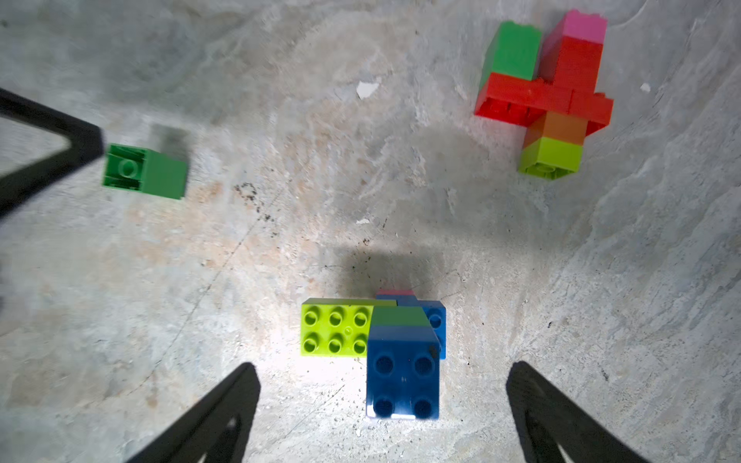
Query: Is the blue brick at x=402, y=392 located at a straight-line distance greater than 5.3 cm from the gripper's fingertips?
Result: no
Query: The pink brick at x=582, y=26 is where the small green lego brick at x=140, y=169 has to end up. Which way does it move, left or right?
Result: right
Query: To reach the blue brick at x=402, y=392, which is stationary, would the small green lego brick at x=140, y=169 move closer to the camera or farther from the camera?
Result: closer
